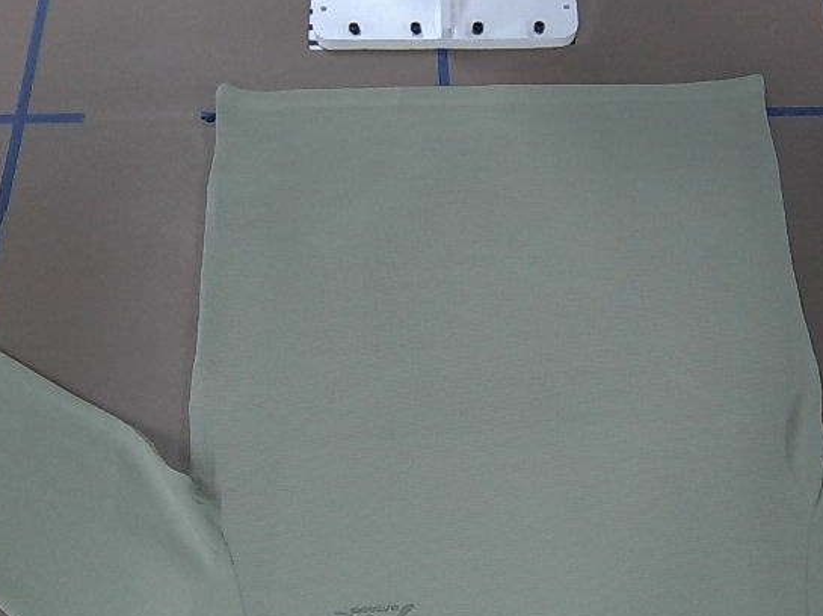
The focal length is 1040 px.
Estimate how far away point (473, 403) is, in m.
0.867
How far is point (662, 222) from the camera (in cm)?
95.7
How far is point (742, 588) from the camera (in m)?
0.817
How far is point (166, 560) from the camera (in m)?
0.806
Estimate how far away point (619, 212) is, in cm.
95.9
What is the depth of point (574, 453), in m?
0.856
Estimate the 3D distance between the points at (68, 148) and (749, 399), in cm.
65.9
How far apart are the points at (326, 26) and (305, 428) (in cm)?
41.9
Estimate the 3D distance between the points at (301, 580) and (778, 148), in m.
0.593
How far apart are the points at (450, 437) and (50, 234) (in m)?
0.407
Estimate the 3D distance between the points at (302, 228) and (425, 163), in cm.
12.6
